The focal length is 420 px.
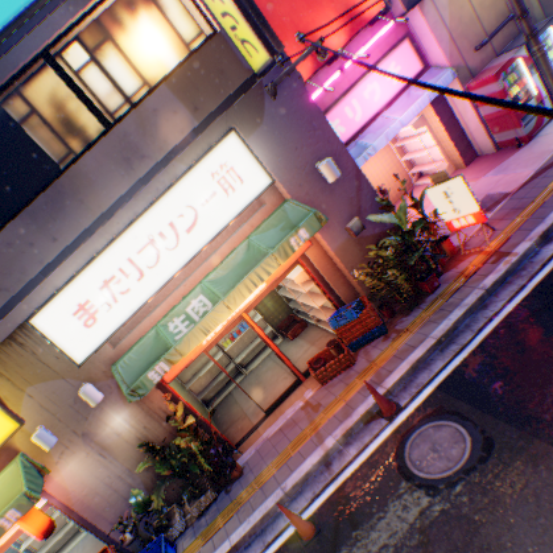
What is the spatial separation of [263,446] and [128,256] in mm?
5014

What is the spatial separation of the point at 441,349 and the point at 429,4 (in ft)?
29.3

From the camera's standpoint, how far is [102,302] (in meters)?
7.98

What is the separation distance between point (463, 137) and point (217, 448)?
1126 centimetres

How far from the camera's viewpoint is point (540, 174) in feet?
35.3

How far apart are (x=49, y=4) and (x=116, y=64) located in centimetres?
136

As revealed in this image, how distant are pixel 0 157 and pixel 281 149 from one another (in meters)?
5.37

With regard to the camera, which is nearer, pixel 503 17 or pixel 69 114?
pixel 69 114

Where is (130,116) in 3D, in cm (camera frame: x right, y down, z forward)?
(-272, -287, 779)

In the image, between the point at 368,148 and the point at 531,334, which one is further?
the point at 368,148

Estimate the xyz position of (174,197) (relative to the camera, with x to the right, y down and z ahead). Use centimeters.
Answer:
(-204, -151, 833)

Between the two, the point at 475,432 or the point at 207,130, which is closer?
the point at 475,432

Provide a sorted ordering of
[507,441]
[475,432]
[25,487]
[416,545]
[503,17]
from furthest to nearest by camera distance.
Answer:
[503,17] > [25,487] > [475,432] > [507,441] > [416,545]

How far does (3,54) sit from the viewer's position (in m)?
6.98

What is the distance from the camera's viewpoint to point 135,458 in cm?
867

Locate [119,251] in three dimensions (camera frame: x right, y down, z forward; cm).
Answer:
(-309, -46, 803)

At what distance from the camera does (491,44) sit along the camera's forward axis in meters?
12.7

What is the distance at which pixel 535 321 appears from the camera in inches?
300

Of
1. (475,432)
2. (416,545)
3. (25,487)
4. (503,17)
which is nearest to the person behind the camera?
(416,545)

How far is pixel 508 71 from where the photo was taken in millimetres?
12029

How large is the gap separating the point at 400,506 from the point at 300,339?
591cm

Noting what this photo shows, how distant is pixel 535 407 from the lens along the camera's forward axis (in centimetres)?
635

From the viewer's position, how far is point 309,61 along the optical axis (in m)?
10.6
